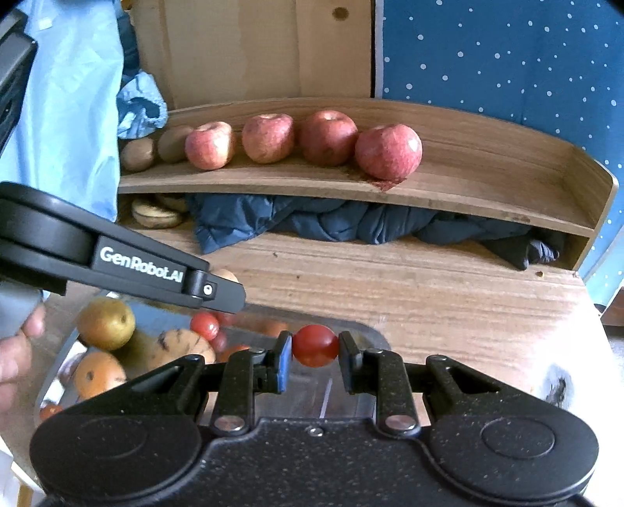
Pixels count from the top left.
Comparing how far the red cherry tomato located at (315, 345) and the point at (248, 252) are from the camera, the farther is the point at (248, 252).
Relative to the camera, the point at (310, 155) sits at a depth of 30.5 cm.
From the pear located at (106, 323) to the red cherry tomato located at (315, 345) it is 18.8 cm.
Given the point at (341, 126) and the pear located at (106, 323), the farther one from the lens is the point at (341, 126).
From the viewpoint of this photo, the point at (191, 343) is 19.0 cm away.
